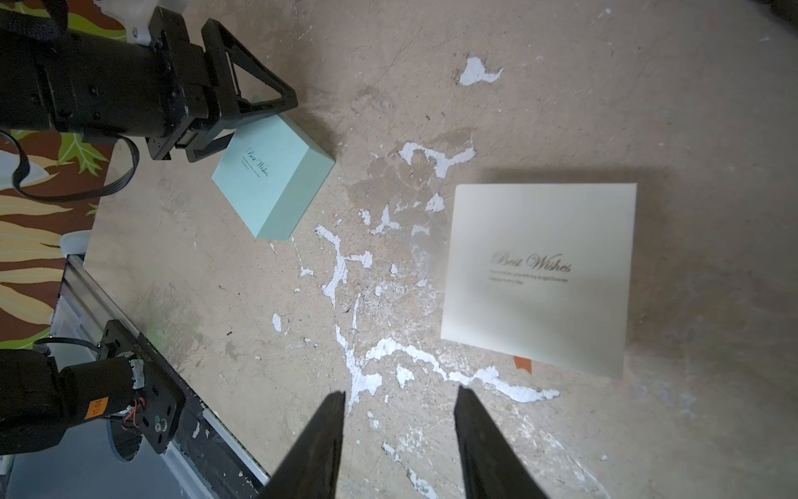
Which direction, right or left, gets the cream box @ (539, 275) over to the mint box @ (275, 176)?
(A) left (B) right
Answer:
A
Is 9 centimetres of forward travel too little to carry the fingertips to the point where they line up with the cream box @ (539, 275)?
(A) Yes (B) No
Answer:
B
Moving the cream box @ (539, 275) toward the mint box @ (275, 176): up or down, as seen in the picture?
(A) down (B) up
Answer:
B
